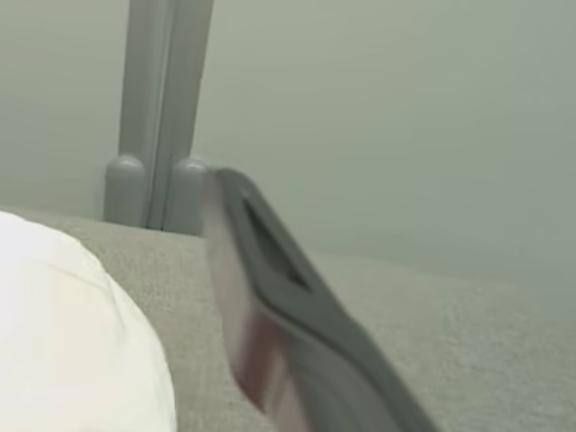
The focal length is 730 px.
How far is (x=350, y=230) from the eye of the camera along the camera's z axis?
69.5 cm

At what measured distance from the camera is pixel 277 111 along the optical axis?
0.633 metres

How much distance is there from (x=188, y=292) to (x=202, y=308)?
0.041ft

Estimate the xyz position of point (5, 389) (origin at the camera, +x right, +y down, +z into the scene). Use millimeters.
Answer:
(-75, 50, 195)

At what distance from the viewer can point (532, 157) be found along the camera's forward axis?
2.208 ft

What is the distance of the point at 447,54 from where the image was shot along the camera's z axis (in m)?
0.623

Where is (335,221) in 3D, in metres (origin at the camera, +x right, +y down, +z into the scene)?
(0.038, 0.004, 0.690)

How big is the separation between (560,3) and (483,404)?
38.6 cm

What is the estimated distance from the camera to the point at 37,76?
59.0 centimetres

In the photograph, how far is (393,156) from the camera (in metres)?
0.663

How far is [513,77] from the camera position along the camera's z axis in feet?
2.093

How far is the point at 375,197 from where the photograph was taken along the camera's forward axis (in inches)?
26.79

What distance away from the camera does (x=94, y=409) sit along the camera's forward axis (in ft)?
0.666

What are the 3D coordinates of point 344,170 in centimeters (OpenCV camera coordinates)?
(4.5, -3.9, 66.6)
